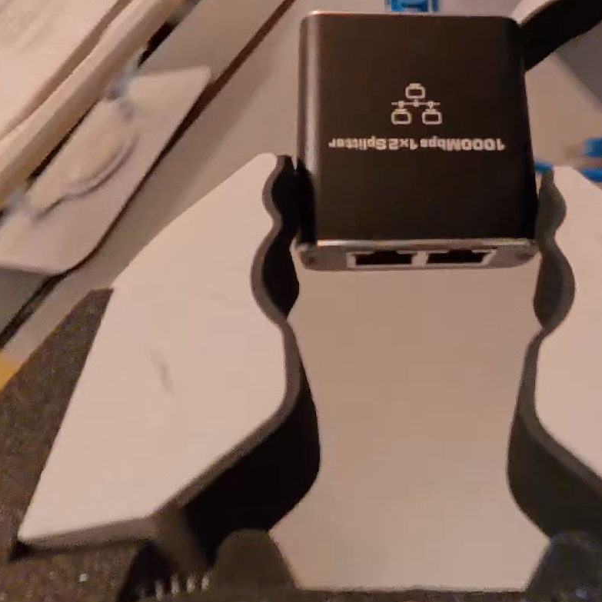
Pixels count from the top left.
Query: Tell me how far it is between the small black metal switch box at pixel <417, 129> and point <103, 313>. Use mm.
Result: 73 mm.
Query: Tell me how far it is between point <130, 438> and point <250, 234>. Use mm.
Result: 40 mm.
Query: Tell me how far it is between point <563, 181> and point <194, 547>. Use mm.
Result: 84 mm.
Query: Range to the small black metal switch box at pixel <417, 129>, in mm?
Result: 128 mm.
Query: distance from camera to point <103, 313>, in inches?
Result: 3.7 in.
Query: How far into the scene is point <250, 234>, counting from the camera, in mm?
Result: 104 mm.
